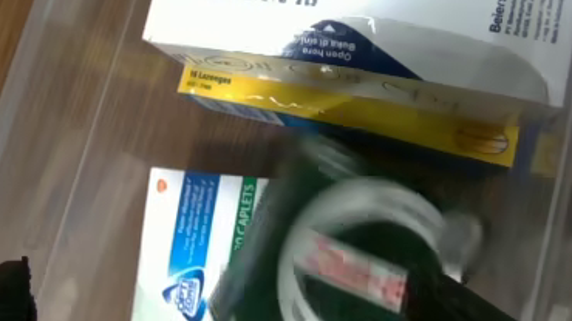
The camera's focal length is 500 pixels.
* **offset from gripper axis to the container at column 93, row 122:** 6.0 cm to the left and 3.8 cm down
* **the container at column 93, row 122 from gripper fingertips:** 15.7 cm
